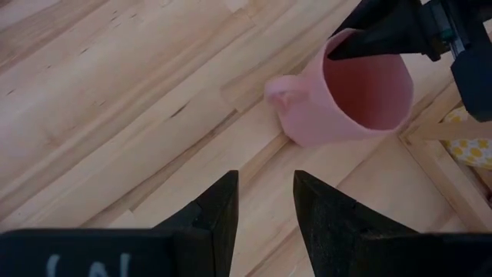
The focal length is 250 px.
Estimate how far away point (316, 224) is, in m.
0.082
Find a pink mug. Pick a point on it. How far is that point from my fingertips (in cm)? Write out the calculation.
Where the fingertips would meet: at (270, 184), depth: about 11.0 cm
Pink mug: at (367, 96), depth: about 22.6 cm
Ahead = object depth - fingertip depth = 22.6 - 11.0 = 11.6 cm
Right of the fingertips: about 10.0 cm
Down from the fingertips: about -6.0 cm
Total distance = sqrt(ahead^2 + right^2 + down^2) = sqrt(11.6^2 + 10.0^2 + (-6.0)^2) = 16.4 cm
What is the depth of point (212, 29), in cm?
27.8
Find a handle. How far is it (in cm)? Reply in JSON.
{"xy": [286, 89], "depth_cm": 19.9}
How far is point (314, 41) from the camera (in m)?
0.299
